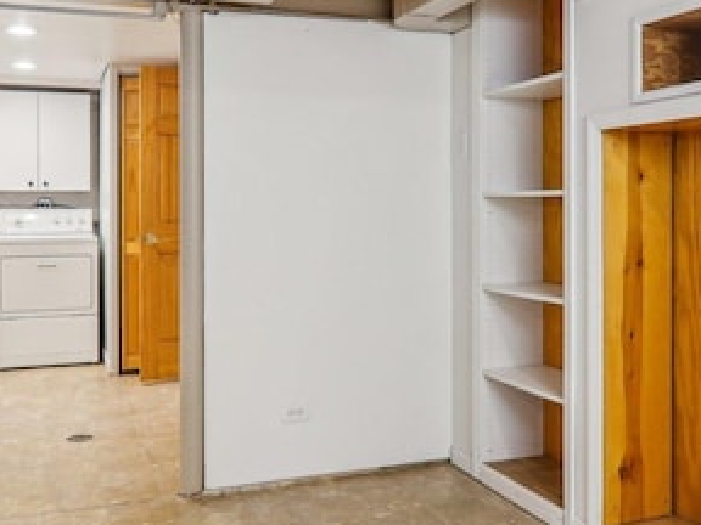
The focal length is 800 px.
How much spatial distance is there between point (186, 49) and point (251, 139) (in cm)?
50

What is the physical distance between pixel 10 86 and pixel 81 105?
0.58 m

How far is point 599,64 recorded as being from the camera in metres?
2.92

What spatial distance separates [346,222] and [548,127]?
3.48 feet

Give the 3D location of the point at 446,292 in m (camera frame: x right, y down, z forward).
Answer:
(0.48, 0.15, 4.04)

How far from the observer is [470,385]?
388 centimetres

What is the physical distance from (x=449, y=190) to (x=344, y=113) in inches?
26.1

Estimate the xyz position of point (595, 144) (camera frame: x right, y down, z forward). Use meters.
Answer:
(0.90, -0.44, 2.94)

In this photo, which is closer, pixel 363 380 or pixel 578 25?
pixel 578 25

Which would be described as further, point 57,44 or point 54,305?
point 54,305

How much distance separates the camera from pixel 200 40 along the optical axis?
11.6 feet

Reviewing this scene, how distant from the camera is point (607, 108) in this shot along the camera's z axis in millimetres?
2887

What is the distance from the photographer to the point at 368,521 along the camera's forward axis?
335 cm

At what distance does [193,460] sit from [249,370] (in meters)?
0.46

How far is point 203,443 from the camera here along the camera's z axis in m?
3.64

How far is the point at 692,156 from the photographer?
10.0 ft

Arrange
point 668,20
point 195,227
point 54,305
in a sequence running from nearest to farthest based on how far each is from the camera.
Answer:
point 668,20, point 195,227, point 54,305

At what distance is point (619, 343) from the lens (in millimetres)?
3021

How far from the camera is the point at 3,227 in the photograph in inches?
260

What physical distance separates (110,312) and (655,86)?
14.7 ft

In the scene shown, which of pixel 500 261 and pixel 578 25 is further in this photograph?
pixel 500 261

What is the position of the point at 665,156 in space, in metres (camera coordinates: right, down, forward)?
(1.22, -0.41, 3.09)

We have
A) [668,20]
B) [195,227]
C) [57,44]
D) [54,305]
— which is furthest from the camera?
[54,305]
